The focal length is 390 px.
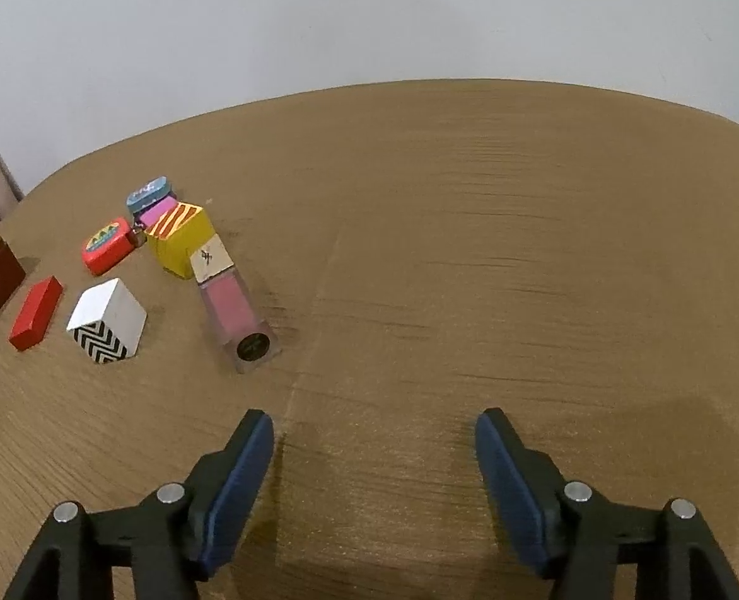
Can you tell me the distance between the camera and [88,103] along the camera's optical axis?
0.542 metres

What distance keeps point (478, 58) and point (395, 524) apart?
0.460m

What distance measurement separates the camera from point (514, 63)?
372 millimetres

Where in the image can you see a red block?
(36, 314)

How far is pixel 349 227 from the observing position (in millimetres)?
218

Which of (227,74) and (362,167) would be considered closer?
(362,167)

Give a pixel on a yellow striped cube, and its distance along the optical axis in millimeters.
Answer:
[178,238], 201 millimeters

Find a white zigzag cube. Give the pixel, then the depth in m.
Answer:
(107, 320), 0.165 m

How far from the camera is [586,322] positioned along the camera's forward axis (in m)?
0.144

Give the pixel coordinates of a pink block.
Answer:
[156,213]

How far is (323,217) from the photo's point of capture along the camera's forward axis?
23.0cm

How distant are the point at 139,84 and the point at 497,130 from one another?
0.606 meters

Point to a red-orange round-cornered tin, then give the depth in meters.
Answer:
(107, 244), 0.247 meters

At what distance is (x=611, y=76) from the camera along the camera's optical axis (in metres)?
0.332

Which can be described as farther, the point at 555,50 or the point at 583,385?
the point at 555,50

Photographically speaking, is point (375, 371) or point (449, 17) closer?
point (375, 371)

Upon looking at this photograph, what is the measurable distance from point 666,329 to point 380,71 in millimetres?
438

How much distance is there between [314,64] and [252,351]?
0.450 metres

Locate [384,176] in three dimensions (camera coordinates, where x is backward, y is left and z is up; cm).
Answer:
(-25.3, -1.0, 8.2)

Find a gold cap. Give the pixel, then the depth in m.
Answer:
[212, 259], 0.195 m

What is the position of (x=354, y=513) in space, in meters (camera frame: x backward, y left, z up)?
(-0.112, 0.005, -0.068)

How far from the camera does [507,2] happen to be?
12.24 inches

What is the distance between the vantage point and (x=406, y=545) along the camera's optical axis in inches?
4.01
